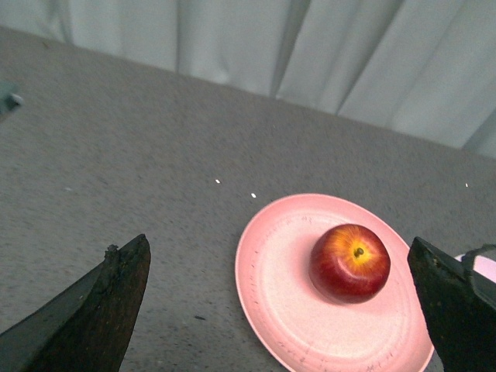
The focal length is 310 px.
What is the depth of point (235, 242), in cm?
37.0
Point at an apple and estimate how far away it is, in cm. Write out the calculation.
Location: (350, 261)
Endpoints: (310, 263), (390, 263)
Size in the image = 390 - 310 = 80 px
Actual size ≈ 7.7 cm
Depth = focal length × actual size / size in the image = 310 × 7.7 / 80 = 29.8 cm
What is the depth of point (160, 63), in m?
0.591
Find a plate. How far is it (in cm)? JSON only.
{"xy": [312, 333], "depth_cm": 31.3}
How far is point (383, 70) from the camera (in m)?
0.516
